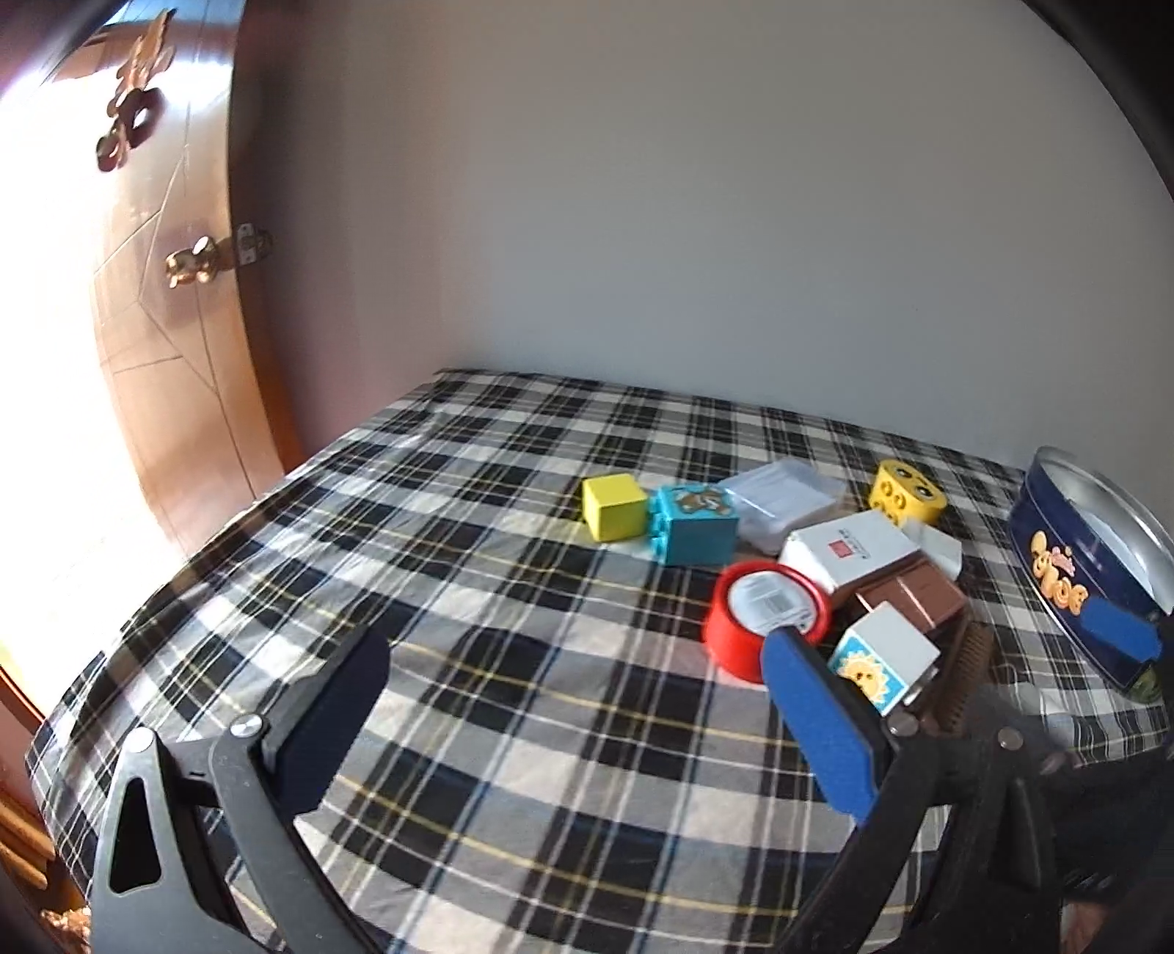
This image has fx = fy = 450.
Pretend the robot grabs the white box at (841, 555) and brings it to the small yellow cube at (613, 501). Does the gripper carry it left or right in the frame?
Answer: left
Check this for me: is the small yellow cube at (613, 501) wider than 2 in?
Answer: No
